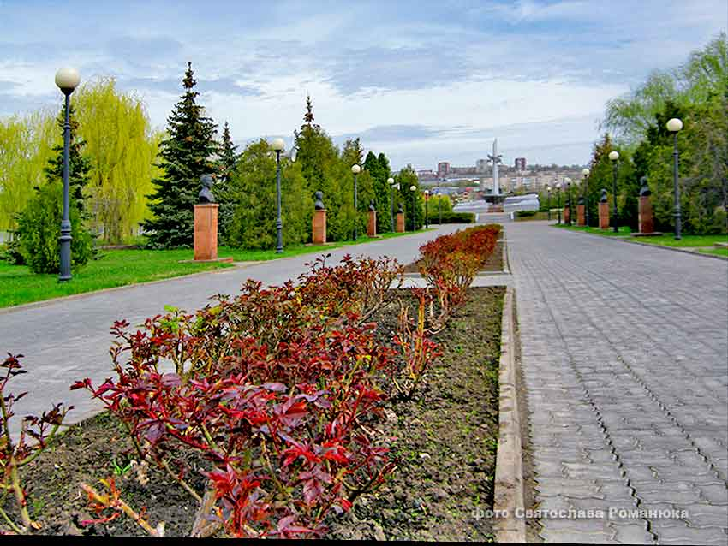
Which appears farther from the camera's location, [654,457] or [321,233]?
[321,233]

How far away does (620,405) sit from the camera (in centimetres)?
438

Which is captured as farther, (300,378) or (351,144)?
(351,144)

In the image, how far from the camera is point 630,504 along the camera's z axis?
282 centimetres

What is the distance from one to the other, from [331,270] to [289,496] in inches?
179

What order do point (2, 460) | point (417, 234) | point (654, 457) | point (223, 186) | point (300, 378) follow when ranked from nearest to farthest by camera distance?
point (2, 460)
point (300, 378)
point (654, 457)
point (223, 186)
point (417, 234)

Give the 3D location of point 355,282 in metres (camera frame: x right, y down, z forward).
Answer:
(-0.08, 0.10, 6.57)

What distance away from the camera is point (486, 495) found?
2.69 m

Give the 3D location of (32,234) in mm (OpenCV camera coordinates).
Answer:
(-7331, -863, 14039)

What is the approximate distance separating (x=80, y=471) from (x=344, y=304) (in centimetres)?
261

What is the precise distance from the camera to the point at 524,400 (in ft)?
14.9

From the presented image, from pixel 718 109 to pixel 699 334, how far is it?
22.7 m

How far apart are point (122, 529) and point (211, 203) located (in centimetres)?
1830

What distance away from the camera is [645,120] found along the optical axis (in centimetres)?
4197

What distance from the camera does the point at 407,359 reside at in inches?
177

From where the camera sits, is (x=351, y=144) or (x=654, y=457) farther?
(x=351, y=144)

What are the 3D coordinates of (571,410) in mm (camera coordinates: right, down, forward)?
(1404, 929, 4285)

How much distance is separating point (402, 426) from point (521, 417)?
1014 millimetres

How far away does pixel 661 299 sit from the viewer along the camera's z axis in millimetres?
9312

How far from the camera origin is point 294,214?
26.1 m

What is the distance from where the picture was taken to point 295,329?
355 centimetres

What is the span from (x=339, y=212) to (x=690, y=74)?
21902 mm

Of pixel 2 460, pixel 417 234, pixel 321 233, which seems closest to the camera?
pixel 2 460
